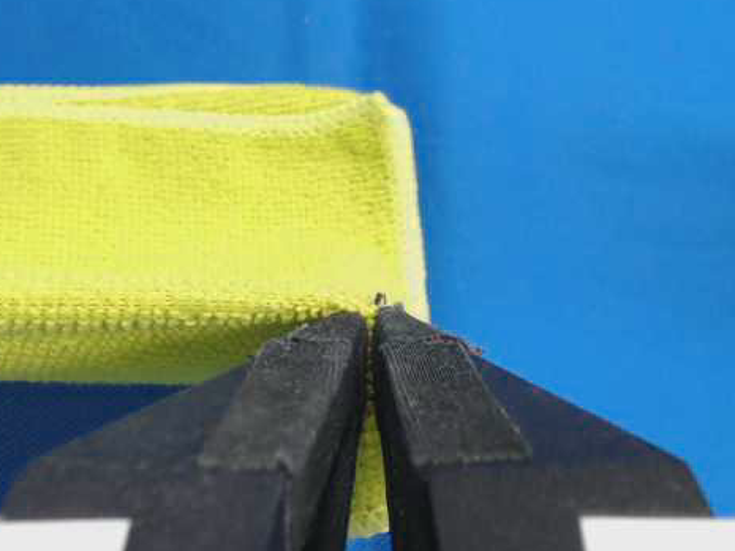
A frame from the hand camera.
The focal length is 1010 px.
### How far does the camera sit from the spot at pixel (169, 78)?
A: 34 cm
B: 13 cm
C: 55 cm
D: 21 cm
D

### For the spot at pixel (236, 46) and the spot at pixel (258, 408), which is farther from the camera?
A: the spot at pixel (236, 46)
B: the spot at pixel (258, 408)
A

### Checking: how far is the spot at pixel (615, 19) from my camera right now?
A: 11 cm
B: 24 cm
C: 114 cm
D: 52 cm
B

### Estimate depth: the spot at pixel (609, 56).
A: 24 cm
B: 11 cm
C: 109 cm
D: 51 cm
A

